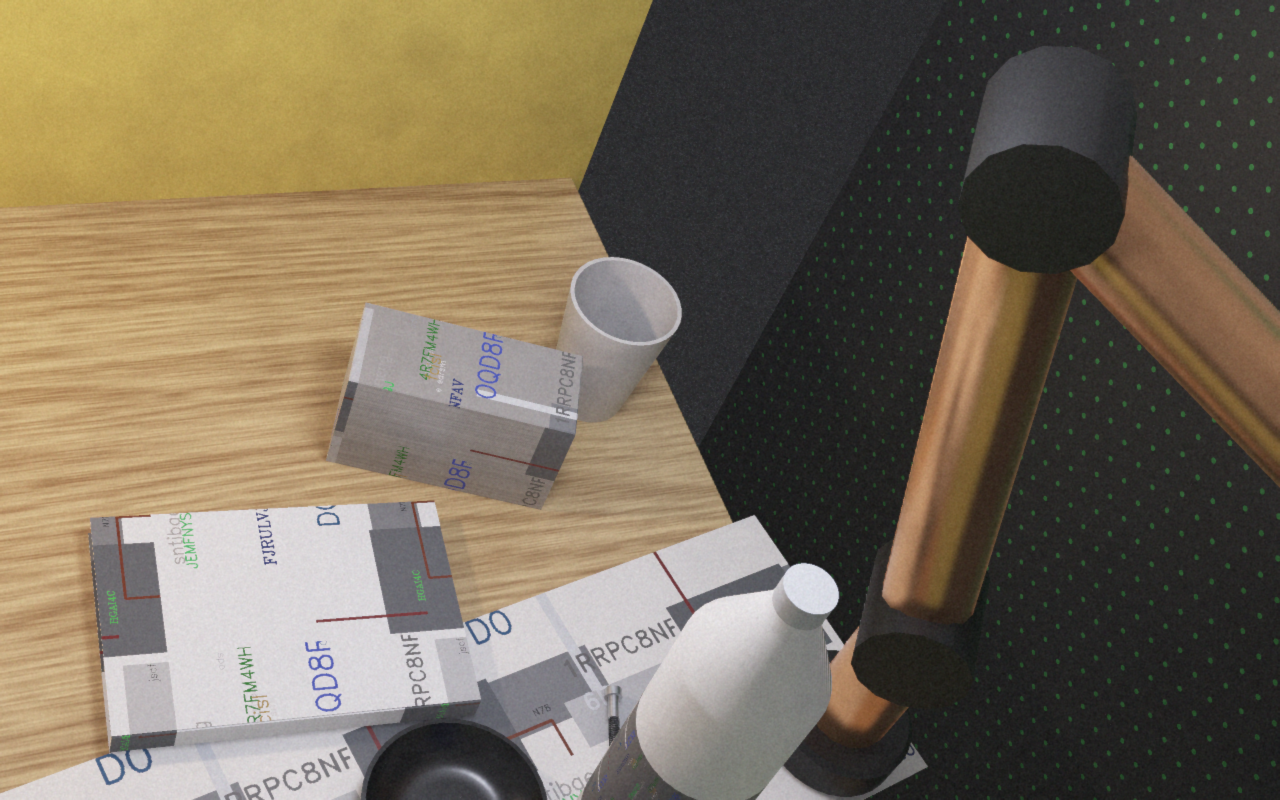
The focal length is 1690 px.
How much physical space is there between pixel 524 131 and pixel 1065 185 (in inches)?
27.51

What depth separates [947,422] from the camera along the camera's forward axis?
3.001ft

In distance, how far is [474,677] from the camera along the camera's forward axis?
1.10 m

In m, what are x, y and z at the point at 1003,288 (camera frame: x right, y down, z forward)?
(0.179, -0.055, 0.836)

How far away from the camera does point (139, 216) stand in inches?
50.65

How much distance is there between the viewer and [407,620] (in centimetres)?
111.5

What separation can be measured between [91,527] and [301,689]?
17.4 centimetres

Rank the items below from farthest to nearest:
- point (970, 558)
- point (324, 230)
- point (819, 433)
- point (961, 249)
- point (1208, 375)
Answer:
point (819, 433), point (961, 249), point (324, 230), point (970, 558), point (1208, 375)

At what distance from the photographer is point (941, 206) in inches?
59.93

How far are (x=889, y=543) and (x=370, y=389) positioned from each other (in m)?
0.36

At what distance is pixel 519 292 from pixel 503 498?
20.9 cm

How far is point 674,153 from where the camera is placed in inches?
97.38

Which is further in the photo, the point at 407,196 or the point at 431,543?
the point at 407,196

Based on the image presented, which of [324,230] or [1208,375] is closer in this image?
[1208,375]

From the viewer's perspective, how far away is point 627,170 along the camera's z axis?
2.42 m

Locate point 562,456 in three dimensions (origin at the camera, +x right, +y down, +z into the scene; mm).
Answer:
(-54, 39, 1181)

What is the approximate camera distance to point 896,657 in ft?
3.41
